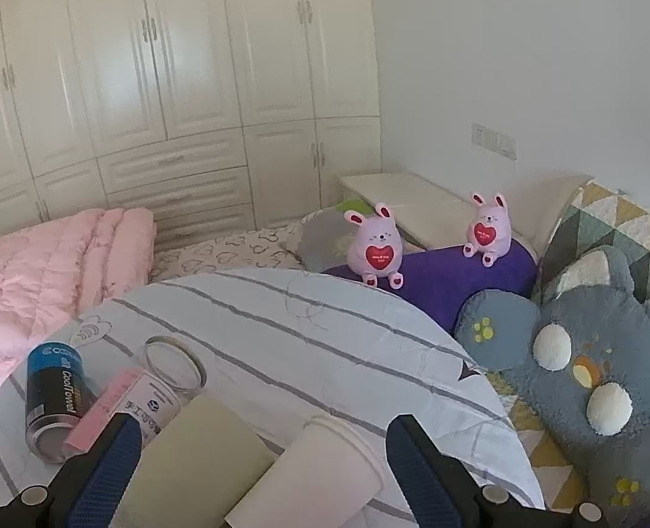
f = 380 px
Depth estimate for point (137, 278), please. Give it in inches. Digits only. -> 40.8
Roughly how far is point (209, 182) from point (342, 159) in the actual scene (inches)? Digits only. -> 30.1
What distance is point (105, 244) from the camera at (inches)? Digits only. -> 45.3
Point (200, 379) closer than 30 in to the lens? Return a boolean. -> True
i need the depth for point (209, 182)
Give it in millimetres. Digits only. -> 1933
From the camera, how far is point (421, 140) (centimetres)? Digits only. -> 175.6
